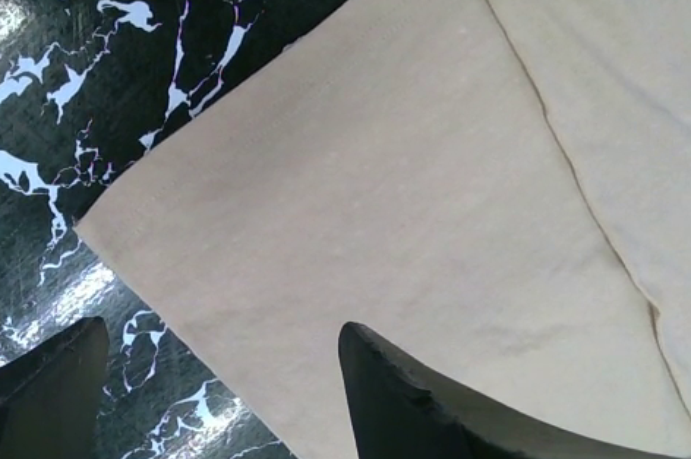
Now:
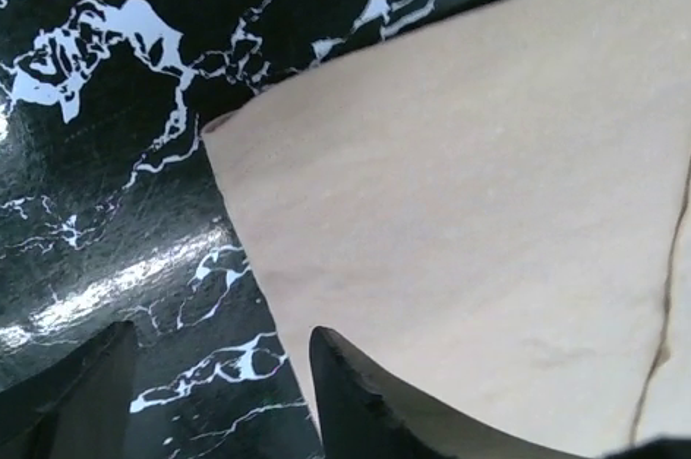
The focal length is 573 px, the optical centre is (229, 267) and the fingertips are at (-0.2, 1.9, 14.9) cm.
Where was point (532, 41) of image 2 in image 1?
[316, 79]
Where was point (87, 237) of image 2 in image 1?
[24, 331]
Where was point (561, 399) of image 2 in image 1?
[564, 384]
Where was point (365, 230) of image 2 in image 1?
[252, 268]
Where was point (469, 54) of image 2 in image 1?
[268, 106]
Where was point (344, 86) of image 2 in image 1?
[176, 161]
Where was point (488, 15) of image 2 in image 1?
[268, 73]
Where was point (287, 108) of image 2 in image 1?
[136, 190]
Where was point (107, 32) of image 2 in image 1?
out of view
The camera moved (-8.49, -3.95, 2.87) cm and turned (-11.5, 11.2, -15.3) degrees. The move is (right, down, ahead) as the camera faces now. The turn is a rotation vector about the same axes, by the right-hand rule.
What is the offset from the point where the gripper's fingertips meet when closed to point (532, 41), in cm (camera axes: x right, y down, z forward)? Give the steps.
Match in image 1: (316, 79)
Lens distortion: small
With the camera's turn undone = (316, 79) rotated by (11.5, -11.2, 15.3) degrees = (273, -35)
Shift in x = 273 - 532 = -259 px
Pixels from centre = 273 - 229 = 44 px
Depth = (focal length · move right - pixels from centre · move ahead) / shift = (573 · (-8.49) - 44 · 2.87) / (-259) = (-4864.77 - 126.28) / (-259) = -4991.05 / (-259) = 19.3 cm
Right of the camera = (x - centre x) · depth / focal length = (532 - 229) · 19.3 / 573 = 10.2 cm
Down from the camera = (y - centre y) · depth / focal length = (41 - 267) · 19.3 / 573 = -7.6 cm
Offset = (right, down, depth) - fingertips = (10.2, -7.6, 19.3) - (-0.2, 1.9, 14.9) = (10.4, -9.5, 4.4) cm
Would closing now pinch that exact spot? no
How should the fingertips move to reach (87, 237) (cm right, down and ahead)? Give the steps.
Match in image 1: (24, 331)
Lens distortion: small
With the camera's turn undone = (24, 331) rotated by (11.5, -11.2, 15.3) degrees = (-110, 139)
Shift in x = -110 - 87 = -197 px
Pixels from centre = -110 - 229 = -339 px
Depth = (focal length · move right - pixels from centre · move ahead) / shift = (573 · (-8.49) - (-339) · 2.87) / (-197) = (-4864.77 - (-972.93)) / (-197) = -3891.84 / (-197) = 19.8 cm
Right of the camera = (x - centre x) · depth / focal length = (87 - 229) · 19.8 / 573 = -4.9 cm
Down from the camera = (y - centre y) · depth / focal length = (237 - 267) · 19.8 / 573 = -1.0 cm
Offset = (right, down, depth) - fingertips = (-4.9, -1.0, 19.8) - (-0.2, 1.9, 14.9) = (-4.7, -2.9, 4.9) cm
Would closing now pinch that exact spot? no
